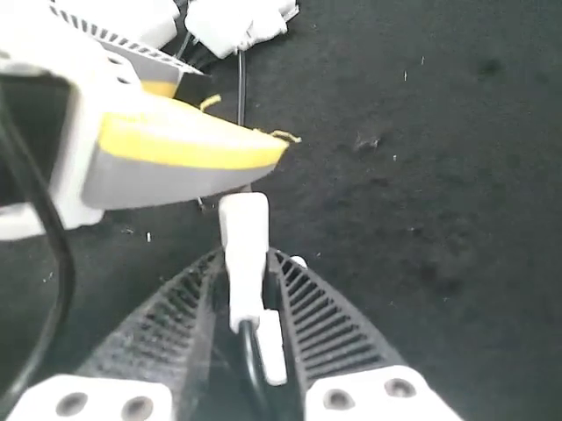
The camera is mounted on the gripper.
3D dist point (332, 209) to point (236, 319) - 10.8 centimetres
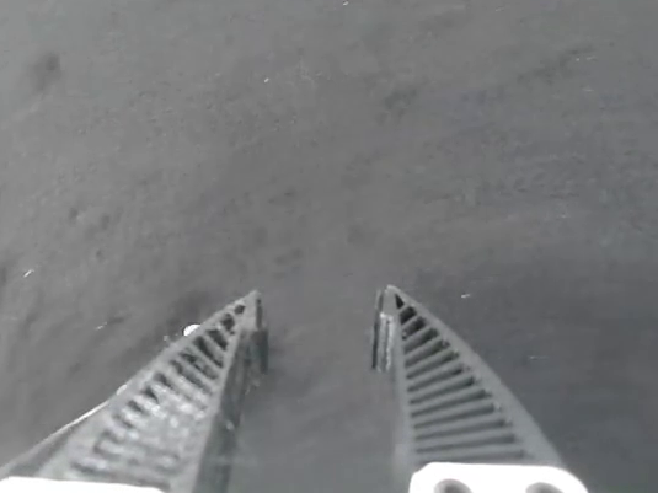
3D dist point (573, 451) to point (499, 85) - 12.0 centimetres
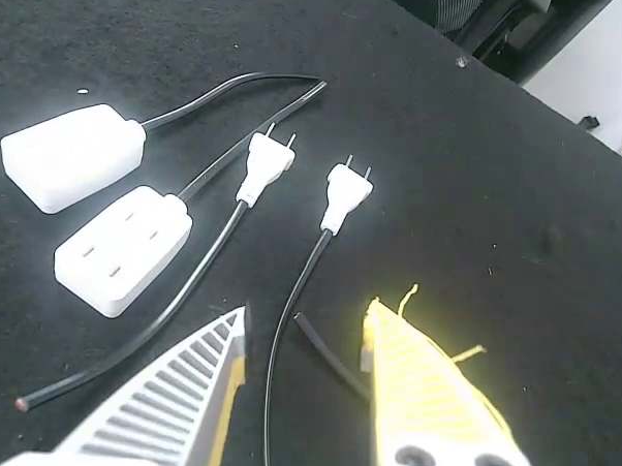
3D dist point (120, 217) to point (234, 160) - 7.4 centimetres
